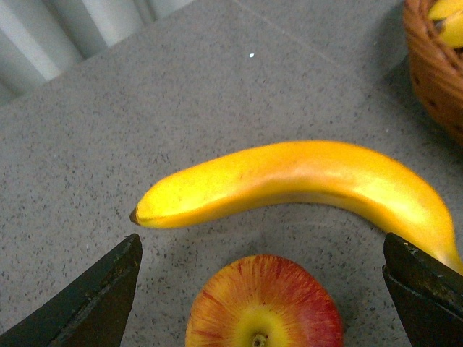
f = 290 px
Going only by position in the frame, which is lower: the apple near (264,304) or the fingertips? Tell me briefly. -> In the frame, the apple near (264,304) appears lower than the fingertips.
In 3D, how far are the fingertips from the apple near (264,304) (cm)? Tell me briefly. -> Right now, the apple near (264,304) is 2.9 cm from the gripper tips.
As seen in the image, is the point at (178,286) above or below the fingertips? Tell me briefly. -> In the image, the point at (178,286) is below the fingertips.
